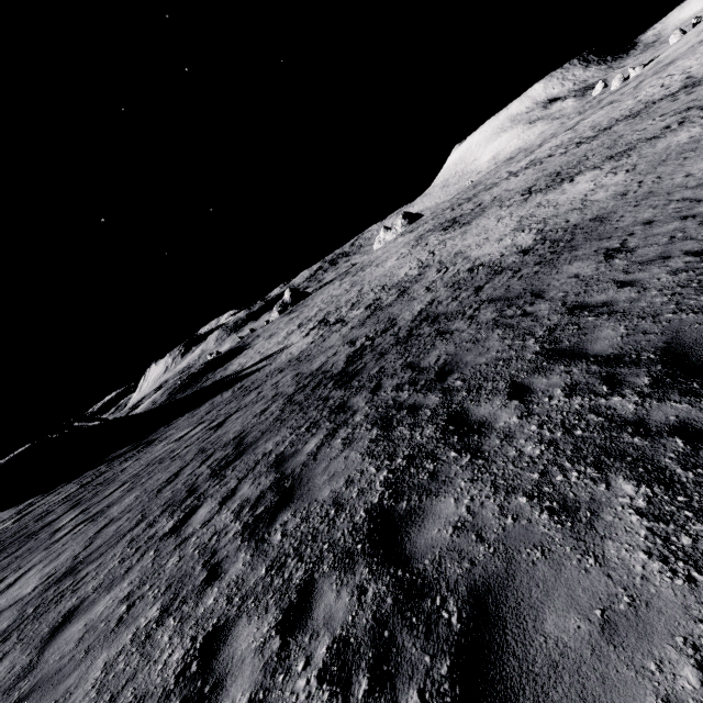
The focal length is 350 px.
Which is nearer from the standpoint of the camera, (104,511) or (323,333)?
(104,511)

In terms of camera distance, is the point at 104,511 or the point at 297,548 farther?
the point at 104,511

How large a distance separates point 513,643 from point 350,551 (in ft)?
6.41

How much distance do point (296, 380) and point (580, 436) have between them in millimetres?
12997

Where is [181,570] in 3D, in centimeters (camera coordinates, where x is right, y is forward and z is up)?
(-260, 539, -336)

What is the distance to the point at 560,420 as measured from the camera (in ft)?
14.1

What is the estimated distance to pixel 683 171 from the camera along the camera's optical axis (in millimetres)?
13086

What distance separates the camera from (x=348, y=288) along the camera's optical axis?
168 feet

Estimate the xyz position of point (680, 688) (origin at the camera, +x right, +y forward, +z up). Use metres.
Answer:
(1.71, 1.82, -1.75)

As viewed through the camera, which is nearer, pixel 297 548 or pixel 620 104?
pixel 297 548

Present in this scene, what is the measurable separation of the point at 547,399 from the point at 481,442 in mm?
1129

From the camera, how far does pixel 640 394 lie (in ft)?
13.2

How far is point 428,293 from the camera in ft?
62.8

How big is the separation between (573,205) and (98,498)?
25.0 m

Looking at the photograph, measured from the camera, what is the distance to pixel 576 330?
21.1 feet

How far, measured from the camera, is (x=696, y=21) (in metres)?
78.4

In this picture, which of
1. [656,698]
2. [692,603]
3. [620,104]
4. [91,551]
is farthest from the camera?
[620,104]

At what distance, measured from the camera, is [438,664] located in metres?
2.48

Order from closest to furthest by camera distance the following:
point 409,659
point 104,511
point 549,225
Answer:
point 409,659
point 104,511
point 549,225

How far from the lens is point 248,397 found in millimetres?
18156

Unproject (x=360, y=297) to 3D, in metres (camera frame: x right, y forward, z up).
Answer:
(0.94, 35.41, 5.48)

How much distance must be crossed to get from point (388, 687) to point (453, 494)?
1.91m

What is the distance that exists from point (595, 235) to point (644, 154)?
39.0 ft
